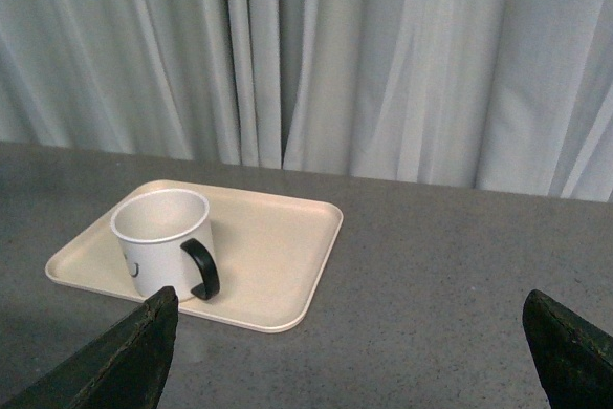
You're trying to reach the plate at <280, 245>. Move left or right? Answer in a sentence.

Relative to my fingers, the plate at <280, 245> is on my left.

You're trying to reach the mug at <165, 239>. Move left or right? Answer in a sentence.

Relative to my fingers, the mug at <165, 239> is on my left.

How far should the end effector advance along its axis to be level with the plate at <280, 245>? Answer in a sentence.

The gripper's remaining advance to be level with the plate at <280, 245> is 34.2 cm.

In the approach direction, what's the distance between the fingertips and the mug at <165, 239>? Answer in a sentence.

For the fingertips to be even with the mug at <165, 239>, the arm must advance 23.6 cm.

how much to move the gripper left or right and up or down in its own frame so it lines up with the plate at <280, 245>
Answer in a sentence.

Move the gripper 5.4 cm to the left and 22.6 cm down.

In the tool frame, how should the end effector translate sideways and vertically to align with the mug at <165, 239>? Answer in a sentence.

It's 14.6 cm to the left and 14.5 cm down in the gripper's frame.

